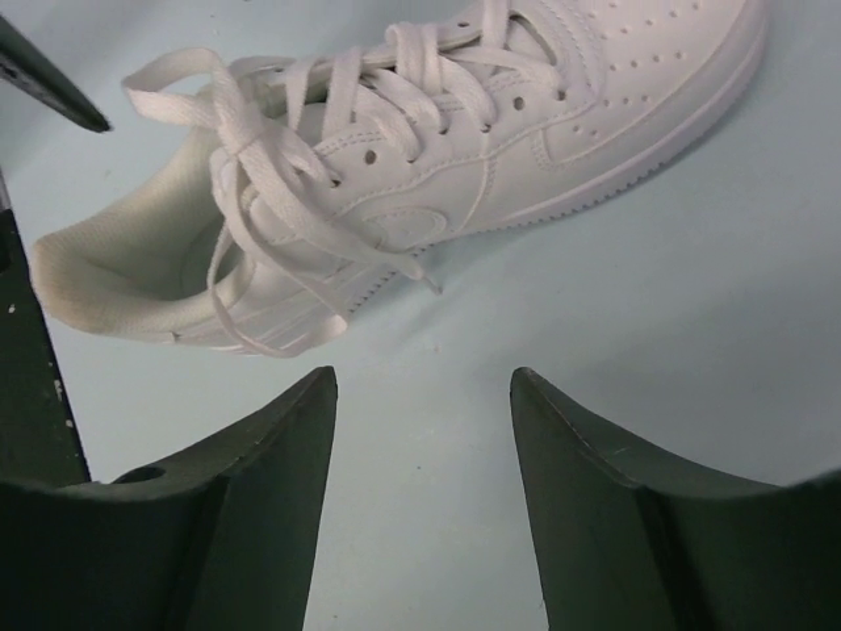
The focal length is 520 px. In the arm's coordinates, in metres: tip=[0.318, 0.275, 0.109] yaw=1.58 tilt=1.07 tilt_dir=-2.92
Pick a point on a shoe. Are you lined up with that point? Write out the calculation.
Shoe: at (506, 115)
Where the gripper would land if it went straight down: (497, 382)
Gap right in the picture ≈ 0.024 m
Gap up in the picture ≈ 0.083 m
Picture right, in the arm's axes = (cos(yaw), sin(yaw)) = (cos(1.58), sin(1.58)) = (-0.009, 1.000)
Picture up, in the arm's axes = (-sin(yaw), cos(yaw)) = (-1.000, -0.009)
Move = gap right × picture right + gap up × picture up = 0.024 × (-0.009, 1.000) + 0.083 × (-1.000, -0.009) = (-0.083, 0.023) m
New position = tip + move = (0.318, 0.275) + (-0.083, 0.023) = (0.235, 0.298) m
Length of the move = √((-0.083)² + 0.023²) = 0.086 m
Lined up (within 0.02 m)? 0.086 ≥ 0.02, so no
